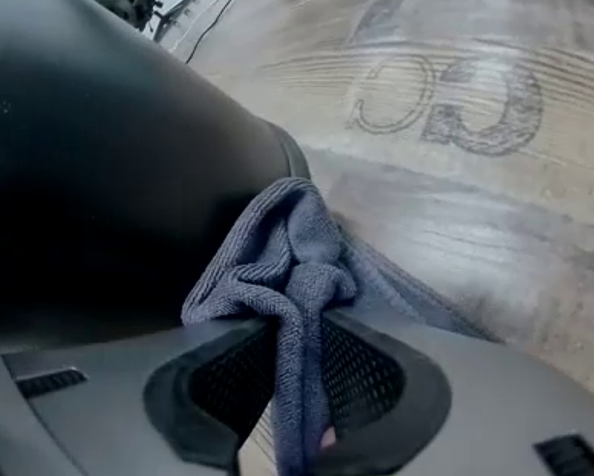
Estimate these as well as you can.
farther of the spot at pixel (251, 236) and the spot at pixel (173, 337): The spot at pixel (251, 236).
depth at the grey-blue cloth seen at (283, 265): 10.9 centimeters.
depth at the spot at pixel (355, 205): 12.3 centimeters.
